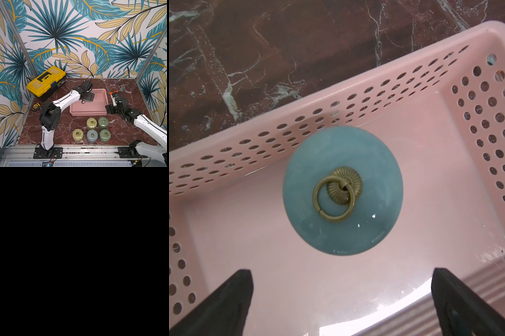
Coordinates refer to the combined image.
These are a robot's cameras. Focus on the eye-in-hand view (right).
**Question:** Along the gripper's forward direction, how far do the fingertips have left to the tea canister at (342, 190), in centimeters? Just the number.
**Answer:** 3.3

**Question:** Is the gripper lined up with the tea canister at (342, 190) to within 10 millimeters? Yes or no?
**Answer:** No

